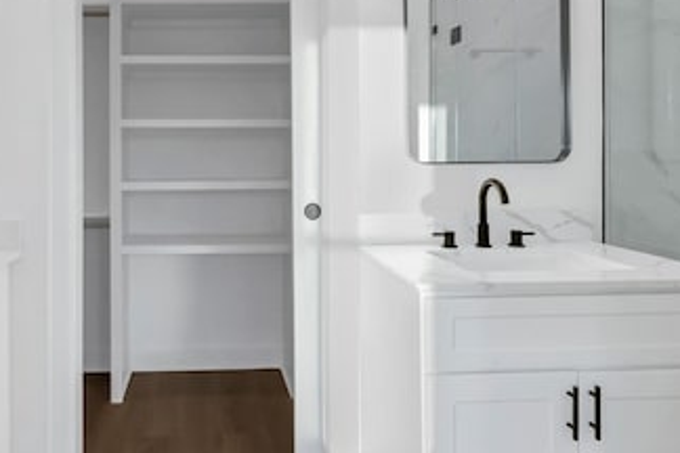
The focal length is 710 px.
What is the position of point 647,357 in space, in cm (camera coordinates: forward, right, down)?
(188, 72, 30)

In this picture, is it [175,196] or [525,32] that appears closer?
[525,32]

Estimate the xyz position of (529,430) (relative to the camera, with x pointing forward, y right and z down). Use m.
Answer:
(1.84, 0.43, 0.48)

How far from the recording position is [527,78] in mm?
2460

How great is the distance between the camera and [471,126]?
2436 millimetres

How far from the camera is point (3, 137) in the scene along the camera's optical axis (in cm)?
214

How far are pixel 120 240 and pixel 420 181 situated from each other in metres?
1.60

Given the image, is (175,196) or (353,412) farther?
(175,196)

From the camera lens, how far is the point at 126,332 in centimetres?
355

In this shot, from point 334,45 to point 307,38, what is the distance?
21 centimetres

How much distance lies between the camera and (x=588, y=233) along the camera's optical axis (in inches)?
100

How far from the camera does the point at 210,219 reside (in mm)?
3723

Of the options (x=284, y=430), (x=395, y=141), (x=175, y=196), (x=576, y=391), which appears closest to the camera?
(x=576, y=391)

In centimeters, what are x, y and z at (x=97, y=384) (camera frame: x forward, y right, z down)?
(360, -126, 82)

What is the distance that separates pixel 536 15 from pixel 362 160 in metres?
0.75

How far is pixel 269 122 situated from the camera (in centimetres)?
344

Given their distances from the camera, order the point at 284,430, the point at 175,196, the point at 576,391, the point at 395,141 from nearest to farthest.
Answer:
the point at 576,391
the point at 395,141
the point at 284,430
the point at 175,196

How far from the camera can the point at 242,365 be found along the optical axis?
384 centimetres

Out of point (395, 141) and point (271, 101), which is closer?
point (395, 141)

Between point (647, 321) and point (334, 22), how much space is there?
124 cm

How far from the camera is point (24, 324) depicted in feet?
7.20

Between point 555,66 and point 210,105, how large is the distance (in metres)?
1.80

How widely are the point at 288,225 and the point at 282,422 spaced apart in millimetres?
1030
